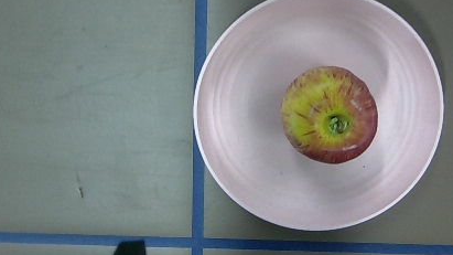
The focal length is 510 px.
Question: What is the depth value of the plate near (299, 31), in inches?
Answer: 16.4

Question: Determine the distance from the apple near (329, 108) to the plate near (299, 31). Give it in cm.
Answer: 8.2

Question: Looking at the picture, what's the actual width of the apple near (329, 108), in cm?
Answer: 6.9

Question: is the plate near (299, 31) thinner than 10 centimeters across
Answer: no

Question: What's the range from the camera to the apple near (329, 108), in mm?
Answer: 361

